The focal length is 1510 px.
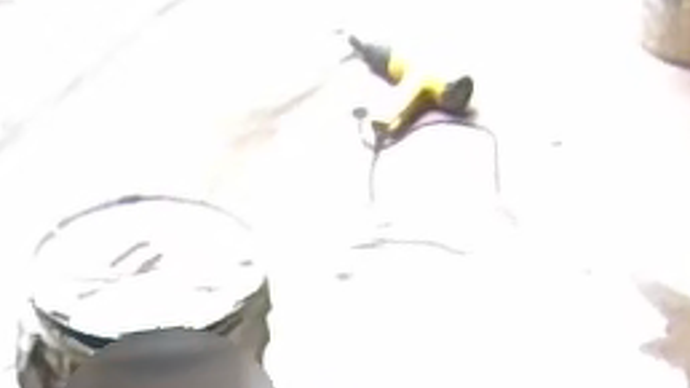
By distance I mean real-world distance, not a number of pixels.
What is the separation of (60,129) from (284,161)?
1.143ft

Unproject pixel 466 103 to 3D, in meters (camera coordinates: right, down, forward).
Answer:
(0.213, -0.159, 2.629)

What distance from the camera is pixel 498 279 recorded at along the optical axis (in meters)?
2.243

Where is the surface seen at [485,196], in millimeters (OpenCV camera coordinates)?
(224, 4, 2402)

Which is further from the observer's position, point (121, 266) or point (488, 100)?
point (488, 100)

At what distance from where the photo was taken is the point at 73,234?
179.2cm

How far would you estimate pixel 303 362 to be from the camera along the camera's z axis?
2038 millimetres

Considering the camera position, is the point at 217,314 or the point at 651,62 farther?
the point at 651,62

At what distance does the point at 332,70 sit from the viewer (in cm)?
263.5

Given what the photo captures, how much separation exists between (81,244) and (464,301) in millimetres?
645

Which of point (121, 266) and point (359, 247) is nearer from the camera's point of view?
point (121, 266)

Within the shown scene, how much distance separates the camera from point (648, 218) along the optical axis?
2362mm

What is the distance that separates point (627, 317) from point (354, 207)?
0.460 m

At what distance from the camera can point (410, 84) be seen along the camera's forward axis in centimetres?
261.1

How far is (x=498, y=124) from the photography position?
2.574 metres

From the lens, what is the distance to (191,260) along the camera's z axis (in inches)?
66.12

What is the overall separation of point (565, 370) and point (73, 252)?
72.2 centimetres

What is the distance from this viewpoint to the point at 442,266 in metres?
2.255

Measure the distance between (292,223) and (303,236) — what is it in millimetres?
35

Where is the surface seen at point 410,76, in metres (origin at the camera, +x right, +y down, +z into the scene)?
(0.115, -0.206, 2.637)

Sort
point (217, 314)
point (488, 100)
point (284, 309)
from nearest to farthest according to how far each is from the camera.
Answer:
point (217, 314) < point (284, 309) < point (488, 100)

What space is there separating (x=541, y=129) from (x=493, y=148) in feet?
0.358

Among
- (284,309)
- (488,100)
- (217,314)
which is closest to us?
(217,314)
